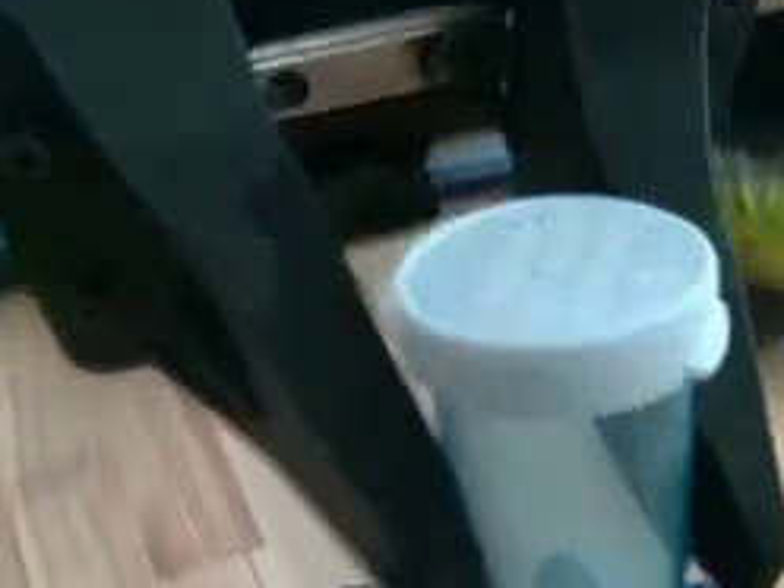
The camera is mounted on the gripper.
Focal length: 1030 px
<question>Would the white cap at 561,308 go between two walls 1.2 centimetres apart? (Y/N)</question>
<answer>N.</answer>
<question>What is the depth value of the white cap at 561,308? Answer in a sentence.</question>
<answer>The white cap at 561,308 sits 7.6 centimetres from the camera.</answer>
